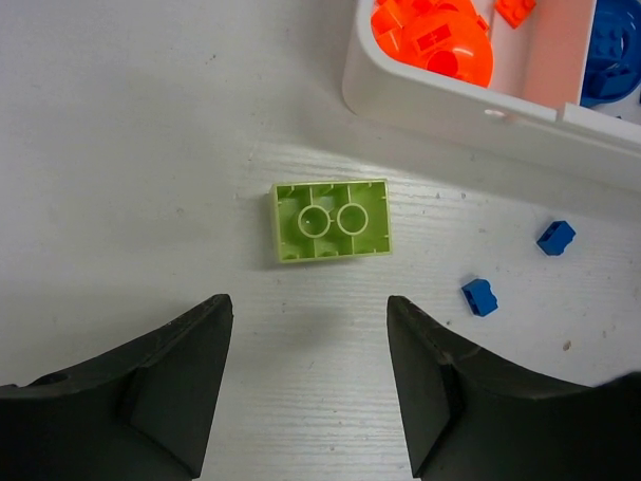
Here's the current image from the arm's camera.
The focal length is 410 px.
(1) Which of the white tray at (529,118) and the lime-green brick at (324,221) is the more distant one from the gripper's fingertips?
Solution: The white tray.
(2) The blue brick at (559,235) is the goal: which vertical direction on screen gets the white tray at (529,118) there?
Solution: Down.
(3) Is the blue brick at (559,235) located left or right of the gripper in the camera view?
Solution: Right.
